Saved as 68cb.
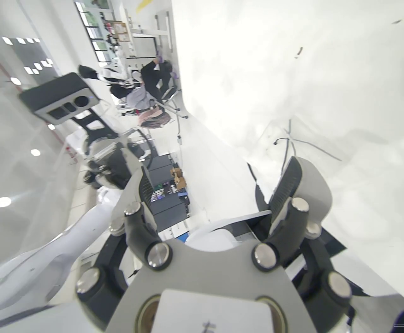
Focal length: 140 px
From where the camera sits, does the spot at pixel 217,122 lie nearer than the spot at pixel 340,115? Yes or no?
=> No
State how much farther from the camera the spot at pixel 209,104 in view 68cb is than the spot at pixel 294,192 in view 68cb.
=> Compared with the spot at pixel 294,192 in view 68cb, the spot at pixel 209,104 in view 68cb is farther from the lens by 33.7cm.
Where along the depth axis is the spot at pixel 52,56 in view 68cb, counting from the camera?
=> The spot at pixel 52,56 in view 68cb appears at a camera distance of 424.0cm.
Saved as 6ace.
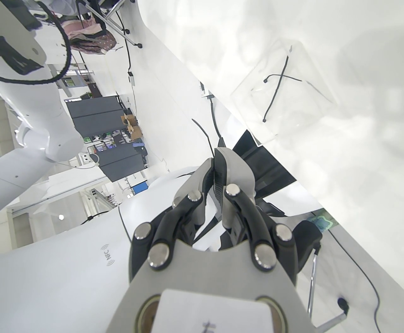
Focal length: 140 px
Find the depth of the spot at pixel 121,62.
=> The camera sees the spot at pixel 121,62 at a depth of 308.3cm.
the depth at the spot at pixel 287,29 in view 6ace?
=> From where the picture was taken, the spot at pixel 287,29 in view 6ace is about 16.5cm away.
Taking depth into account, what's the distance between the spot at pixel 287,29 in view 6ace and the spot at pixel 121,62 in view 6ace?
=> The real-world distance between the spot at pixel 287,29 in view 6ace and the spot at pixel 121,62 in view 6ace is approximately 407.3cm.
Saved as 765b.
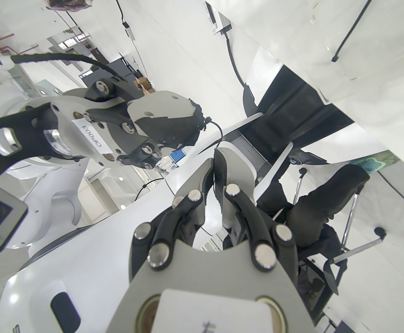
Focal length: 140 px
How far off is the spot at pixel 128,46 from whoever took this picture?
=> The camera is separated from the spot at pixel 128,46 by 306.1cm.
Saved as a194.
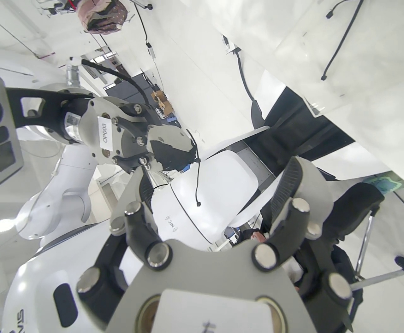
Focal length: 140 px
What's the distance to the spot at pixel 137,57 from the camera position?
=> The range from the camera to the spot at pixel 137,57 is 381.3cm.
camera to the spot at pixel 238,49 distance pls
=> From the viewpoint of this photo, the spot at pixel 238,49 is 107.9cm away.
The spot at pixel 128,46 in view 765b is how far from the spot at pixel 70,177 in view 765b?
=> The spot at pixel 70,177 in view 765b and the spot at pixel 128,46 in view 765b sit about 387.5cm from each other.
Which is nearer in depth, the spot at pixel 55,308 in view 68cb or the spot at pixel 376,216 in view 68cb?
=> Of the spot at pixel 55,308 in view 68cb and the spot at pixel 376,216 in view 68cb, the camera is closer to the spot at pixel 376,216 in view 68cb.
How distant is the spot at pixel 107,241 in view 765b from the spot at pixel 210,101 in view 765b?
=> The real-world distance between the spot at pixel 210,101 in view 765b and the spot at pixel 107,241 in view 765b is approximately 187.2cm.
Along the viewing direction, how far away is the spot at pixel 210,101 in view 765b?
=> Measured from the camera, the spot at pixel 210,101 in view 765b is 192.5cm away.
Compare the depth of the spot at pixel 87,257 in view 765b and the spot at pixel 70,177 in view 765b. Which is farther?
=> Of the spot at pixel 87,257 in view 765b and the spot at pixel 70,177 in view 765b, the one with the larger depth is the spot at pixel 70,177 in view 765b.
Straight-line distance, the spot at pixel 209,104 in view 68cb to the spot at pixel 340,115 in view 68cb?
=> Measured point to point, the spot at pixel 209,104 in view 68cb and the spot at pixel 340,115 in view 68cb are 31.8cm apart.
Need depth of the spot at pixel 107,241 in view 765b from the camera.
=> Looking through the camera, the spot at pixel 107,241 in view 765b is about 30.6cm away.
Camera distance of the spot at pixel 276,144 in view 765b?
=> The distance between the lens and the spot at pixel 276,144 in view 765b is 62.7cm.
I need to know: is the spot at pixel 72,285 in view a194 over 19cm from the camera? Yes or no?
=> Yes
